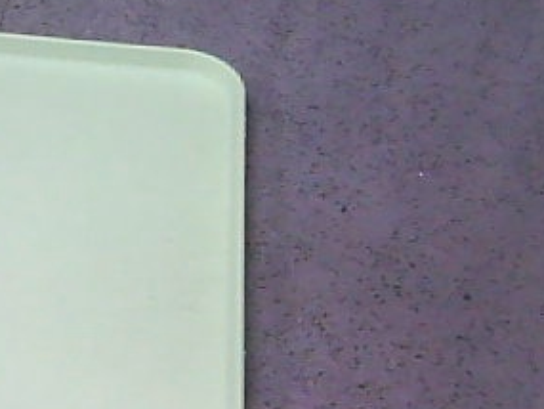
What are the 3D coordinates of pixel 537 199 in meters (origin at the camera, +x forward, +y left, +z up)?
(0.473, -0.125, 0.001)

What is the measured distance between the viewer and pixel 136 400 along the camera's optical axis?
1.154 feet

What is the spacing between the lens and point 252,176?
1.498ft

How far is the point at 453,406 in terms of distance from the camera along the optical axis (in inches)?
14.80

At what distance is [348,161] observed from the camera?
18.71 inches

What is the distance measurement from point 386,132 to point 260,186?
81 millimetres

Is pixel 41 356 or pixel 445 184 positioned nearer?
pixel 41 356

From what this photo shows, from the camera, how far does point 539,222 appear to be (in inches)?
18.13

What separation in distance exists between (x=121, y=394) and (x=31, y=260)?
7.8 centimetres

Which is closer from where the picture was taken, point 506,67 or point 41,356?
point 41,356

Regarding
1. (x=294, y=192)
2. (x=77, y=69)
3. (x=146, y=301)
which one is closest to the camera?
(x=146, y=301)

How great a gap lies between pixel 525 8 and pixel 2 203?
348 millimetres

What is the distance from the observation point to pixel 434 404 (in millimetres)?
374

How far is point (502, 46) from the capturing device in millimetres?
567

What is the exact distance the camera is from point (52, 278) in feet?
1.273

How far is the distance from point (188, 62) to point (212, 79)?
16 millimetres

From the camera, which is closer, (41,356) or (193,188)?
(41,356)

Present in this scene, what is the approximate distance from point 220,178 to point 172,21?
0.139 metres

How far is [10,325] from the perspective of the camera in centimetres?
36.7

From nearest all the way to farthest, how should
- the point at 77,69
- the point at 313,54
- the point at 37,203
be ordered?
1. the point at 37,203
2. the point at 77,69
3. the point at 313,54

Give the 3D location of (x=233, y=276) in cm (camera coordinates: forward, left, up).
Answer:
(39.8, 1.6, -3.0)

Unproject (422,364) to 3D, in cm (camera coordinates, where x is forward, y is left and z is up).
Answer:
(38.9, -6.1, -6.5)

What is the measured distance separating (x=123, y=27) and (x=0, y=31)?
69 millimetres
